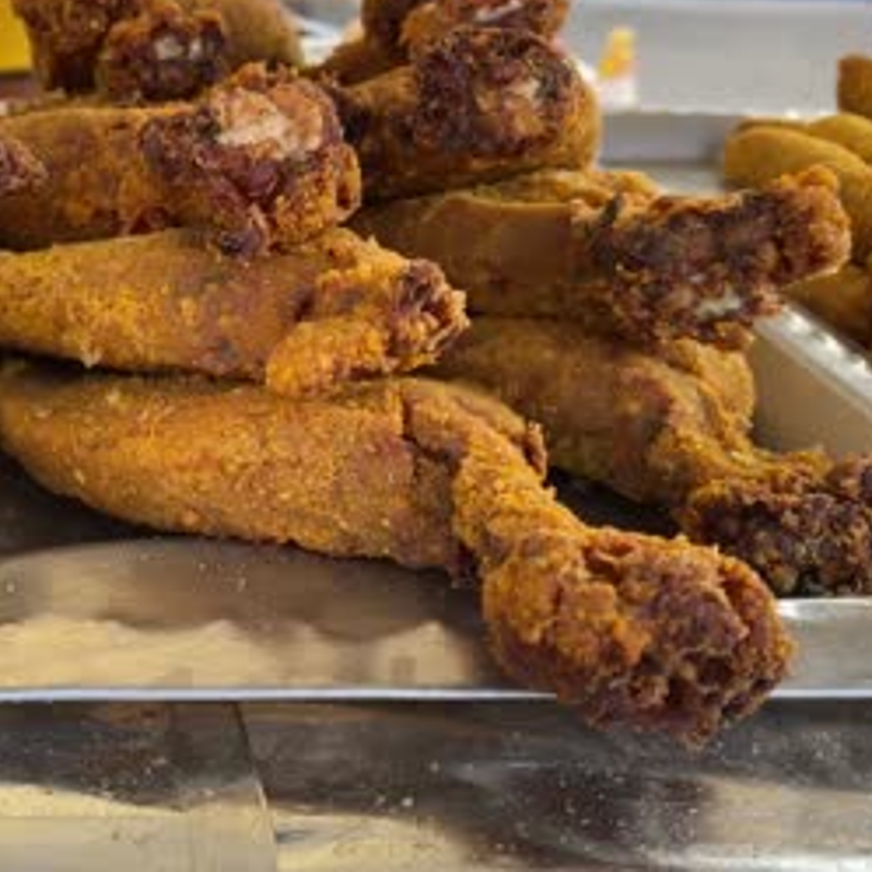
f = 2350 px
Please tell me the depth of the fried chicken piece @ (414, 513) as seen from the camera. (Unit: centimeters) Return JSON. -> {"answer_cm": 42.2}
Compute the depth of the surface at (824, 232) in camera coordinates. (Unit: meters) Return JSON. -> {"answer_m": 0.428}
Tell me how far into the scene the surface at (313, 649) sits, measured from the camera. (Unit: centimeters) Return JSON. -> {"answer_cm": 39.6}
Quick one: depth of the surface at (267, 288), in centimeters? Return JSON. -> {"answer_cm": 43.9}
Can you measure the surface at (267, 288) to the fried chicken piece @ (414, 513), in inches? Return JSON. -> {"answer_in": 2.0}
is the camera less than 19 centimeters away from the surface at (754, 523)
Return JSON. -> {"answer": false}
